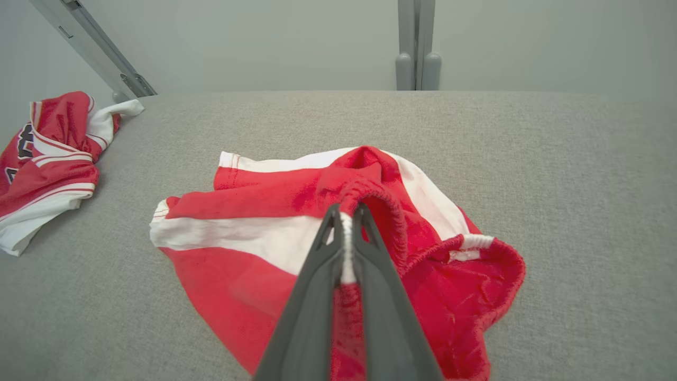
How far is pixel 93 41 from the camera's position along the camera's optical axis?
0.798 metres

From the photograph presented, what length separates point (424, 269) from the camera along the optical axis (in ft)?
0.577

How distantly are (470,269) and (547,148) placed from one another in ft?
0.534

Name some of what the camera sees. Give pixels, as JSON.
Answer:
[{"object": "elastic waistband", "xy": [381, 198]}]

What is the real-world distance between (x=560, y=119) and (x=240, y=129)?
0.384 meters

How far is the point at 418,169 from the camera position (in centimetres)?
24.1

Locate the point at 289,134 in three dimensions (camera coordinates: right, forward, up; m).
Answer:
(-0.062, 0.332, 0.071)

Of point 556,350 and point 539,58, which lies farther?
point 539,58

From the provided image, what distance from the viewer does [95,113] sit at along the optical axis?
16.37 inches

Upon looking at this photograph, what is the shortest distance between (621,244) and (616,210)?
0.031 m

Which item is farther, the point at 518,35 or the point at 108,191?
the point at 518,35

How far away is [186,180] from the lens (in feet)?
1.037

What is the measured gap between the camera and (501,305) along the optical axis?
0.164m

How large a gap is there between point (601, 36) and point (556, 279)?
22.92 inches

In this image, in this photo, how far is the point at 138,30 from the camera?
0.786 m

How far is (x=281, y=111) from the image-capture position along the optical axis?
1.216 ft

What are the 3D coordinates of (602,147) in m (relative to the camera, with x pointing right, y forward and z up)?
(0.255, 0.240, 0.041)

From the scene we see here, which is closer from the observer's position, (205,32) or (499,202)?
(499,202)
